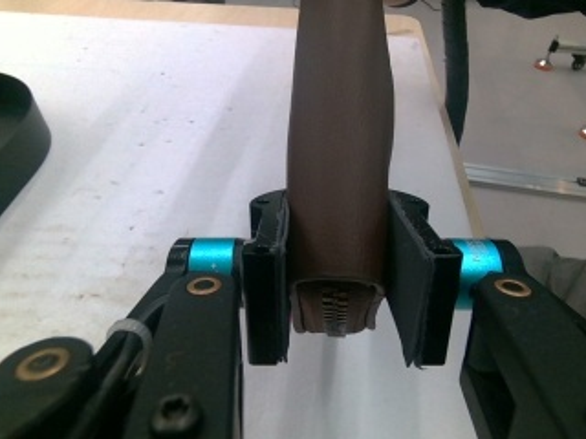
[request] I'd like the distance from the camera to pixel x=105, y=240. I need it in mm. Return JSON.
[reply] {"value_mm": 226}
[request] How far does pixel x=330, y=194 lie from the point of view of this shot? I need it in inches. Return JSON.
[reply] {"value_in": 3.9}
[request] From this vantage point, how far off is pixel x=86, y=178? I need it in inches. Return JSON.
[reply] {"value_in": 10.3}
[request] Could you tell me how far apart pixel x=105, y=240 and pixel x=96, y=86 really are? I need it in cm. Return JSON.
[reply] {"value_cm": 18.4}
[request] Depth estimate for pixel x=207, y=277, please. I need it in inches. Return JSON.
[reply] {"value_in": 3.1}
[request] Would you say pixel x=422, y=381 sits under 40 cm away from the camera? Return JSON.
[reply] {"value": true}
